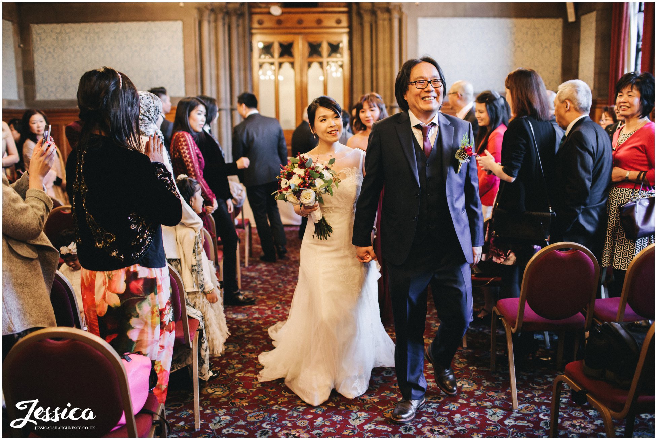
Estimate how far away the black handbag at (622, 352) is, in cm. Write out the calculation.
Endpoints: (648, 320), (648, 392)
Real span ≈ 27.7 cm
Apparent span = 392 - 320 = 72 px
Focal length ≈ 510 px
Distance from the camera = focal length * real span / apparent span = 510 * 27.7 / 72 = 196.2 cm
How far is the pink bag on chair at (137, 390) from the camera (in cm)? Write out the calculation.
Endpoints: (129, 353), (121, 426)
Real span ≈ 26.6 cm
Apparent span = sqrt((129 - 121)^2 + (426 - 353)^2) = 73 px
Distance from the camera = focal length * real span / apparent span = 510 * 26.6 / 73 = 185.8 cm
